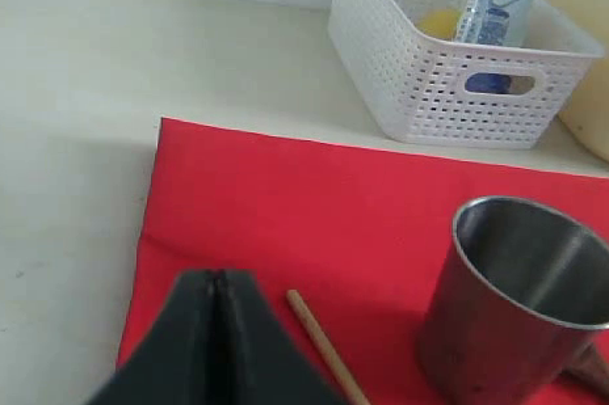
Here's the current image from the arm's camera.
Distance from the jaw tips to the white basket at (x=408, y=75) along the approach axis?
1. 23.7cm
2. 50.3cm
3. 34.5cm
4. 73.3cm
3
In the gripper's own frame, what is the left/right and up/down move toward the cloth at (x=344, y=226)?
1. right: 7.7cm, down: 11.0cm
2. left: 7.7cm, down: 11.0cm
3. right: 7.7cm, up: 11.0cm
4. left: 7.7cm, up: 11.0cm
1
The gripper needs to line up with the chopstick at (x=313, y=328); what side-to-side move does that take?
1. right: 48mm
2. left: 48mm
1
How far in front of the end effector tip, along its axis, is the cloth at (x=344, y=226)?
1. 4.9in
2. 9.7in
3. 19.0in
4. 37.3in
2
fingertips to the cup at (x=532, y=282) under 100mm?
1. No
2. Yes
1
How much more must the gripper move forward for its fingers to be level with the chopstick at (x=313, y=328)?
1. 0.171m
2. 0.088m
1
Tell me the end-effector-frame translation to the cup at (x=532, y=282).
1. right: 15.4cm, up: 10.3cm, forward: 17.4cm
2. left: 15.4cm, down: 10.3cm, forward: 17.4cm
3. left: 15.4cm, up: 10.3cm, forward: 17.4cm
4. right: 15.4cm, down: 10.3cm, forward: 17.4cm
4
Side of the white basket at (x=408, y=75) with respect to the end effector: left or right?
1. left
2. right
2
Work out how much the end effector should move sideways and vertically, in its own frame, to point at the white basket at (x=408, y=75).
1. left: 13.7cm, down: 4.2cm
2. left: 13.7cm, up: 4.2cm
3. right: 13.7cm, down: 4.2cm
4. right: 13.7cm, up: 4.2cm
3
